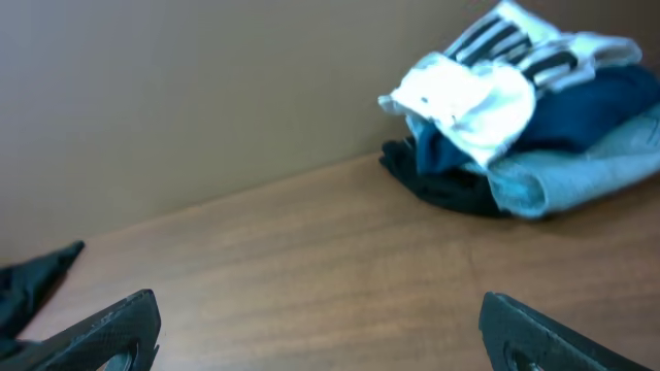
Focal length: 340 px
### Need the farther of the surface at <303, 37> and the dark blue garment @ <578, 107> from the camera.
the surface at <303, 37>

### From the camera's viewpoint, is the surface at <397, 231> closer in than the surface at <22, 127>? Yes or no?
yes

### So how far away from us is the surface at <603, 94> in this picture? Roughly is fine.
33 centimeters

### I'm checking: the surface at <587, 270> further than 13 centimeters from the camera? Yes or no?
yes

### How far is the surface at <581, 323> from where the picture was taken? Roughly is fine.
24 centimeters

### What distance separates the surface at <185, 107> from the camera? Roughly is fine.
59 centimeters

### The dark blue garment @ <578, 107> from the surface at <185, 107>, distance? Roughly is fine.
57 centimeters

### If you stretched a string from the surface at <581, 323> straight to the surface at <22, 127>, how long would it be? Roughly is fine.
88 centimeters

